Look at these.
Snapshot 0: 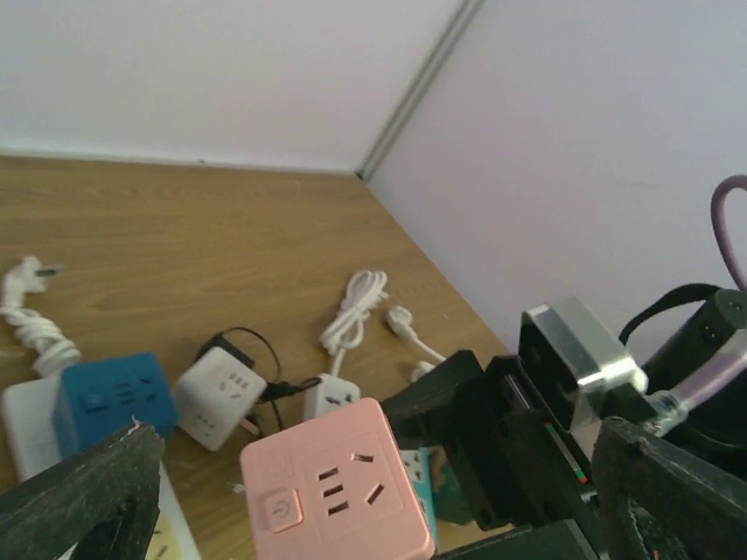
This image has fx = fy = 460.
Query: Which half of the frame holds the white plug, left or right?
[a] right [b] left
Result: b
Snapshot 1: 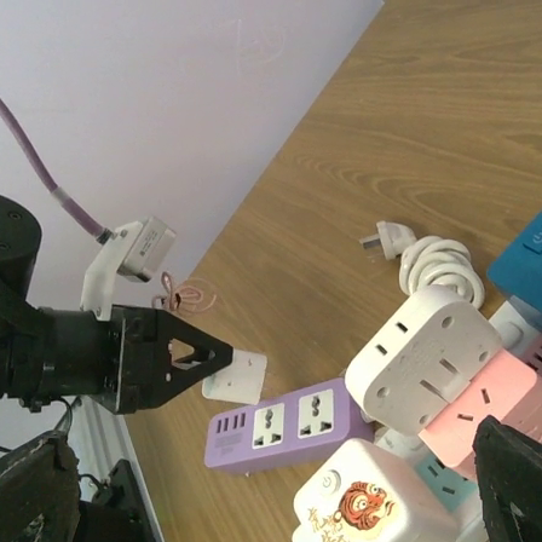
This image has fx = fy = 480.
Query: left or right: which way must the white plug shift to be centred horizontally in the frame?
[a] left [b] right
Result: a
